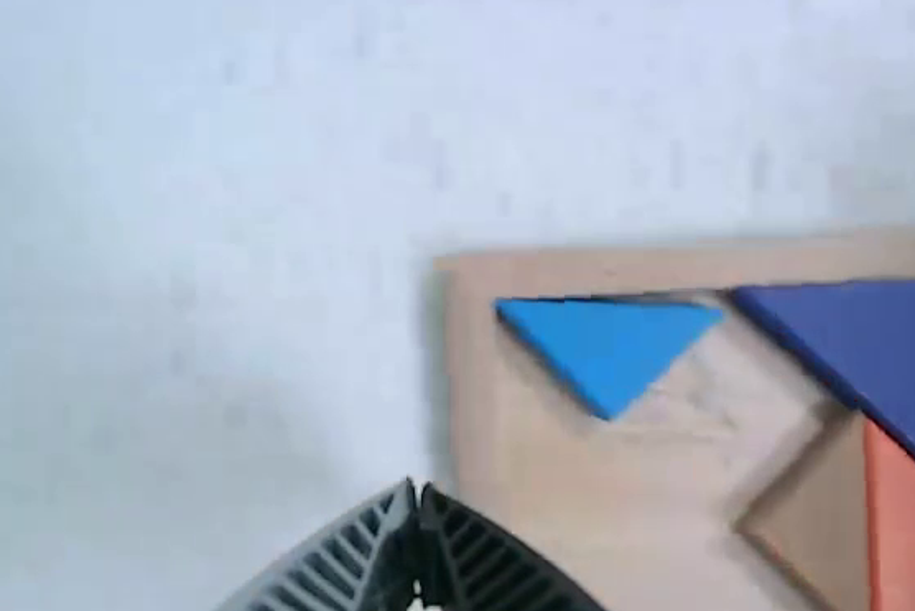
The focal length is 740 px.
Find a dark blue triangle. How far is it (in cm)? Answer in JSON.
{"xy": [892, 346], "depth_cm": 15.0}
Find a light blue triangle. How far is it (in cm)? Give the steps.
Position in the image: (608, 349)
Edge pixels: (604, 419), (610, 302)
Size in pixels = √((610 - 604)² + (419 - 302)²) = 117 px
Real size ≈ 2.4 cm
Depth = focal length × real size / size in pixels = 740 × 2.4 / 117 = 15.2 cm
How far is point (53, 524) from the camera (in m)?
0.162
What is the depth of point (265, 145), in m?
0.162
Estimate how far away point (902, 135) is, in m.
0.158
